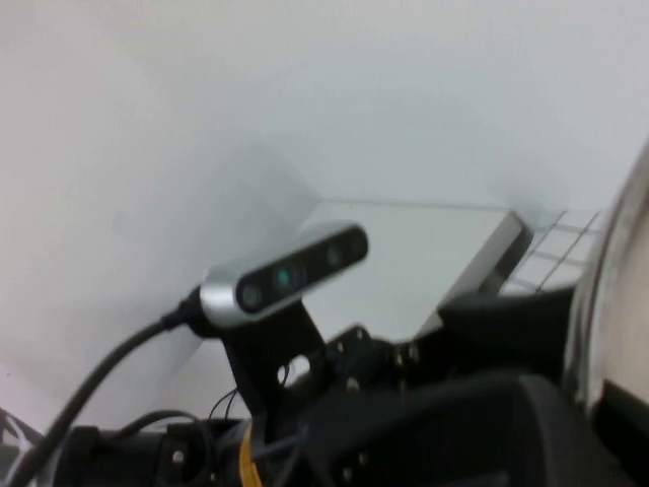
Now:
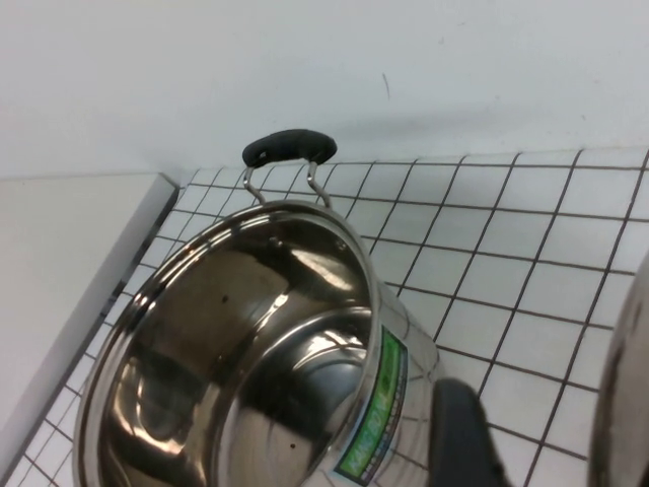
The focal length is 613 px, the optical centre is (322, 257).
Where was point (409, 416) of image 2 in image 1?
out of view
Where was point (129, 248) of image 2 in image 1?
[470, 284]
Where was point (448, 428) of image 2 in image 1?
on the gripper
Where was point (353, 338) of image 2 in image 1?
out of view
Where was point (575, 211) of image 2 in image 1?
out of view
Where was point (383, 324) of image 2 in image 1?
out of view
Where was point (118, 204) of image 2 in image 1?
[460, 238]
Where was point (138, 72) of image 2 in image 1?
[543, 103]
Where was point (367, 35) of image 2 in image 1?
out of view
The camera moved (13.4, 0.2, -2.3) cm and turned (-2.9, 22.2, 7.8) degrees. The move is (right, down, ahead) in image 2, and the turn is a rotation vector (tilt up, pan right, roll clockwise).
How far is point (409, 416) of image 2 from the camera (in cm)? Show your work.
In image 1: out of view, so can't triangulate
Estimated depth ≈ 34.4 cm
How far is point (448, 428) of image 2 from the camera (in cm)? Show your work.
In image 1: it moves with the camera, so can't triangulate
Estimated depth ≈ 9.3 cm
